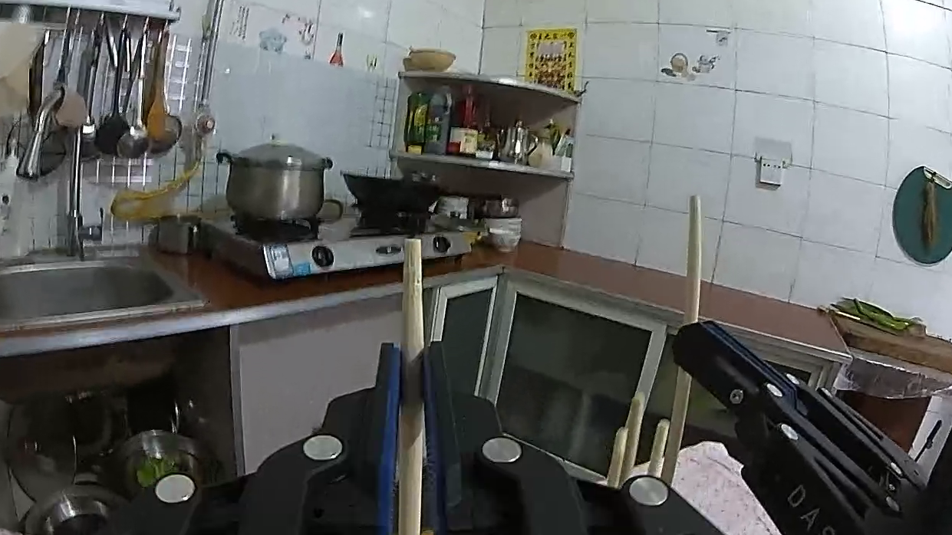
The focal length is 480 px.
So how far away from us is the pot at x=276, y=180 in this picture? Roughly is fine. Somewhere near 105 cm.
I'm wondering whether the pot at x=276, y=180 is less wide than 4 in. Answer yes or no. No
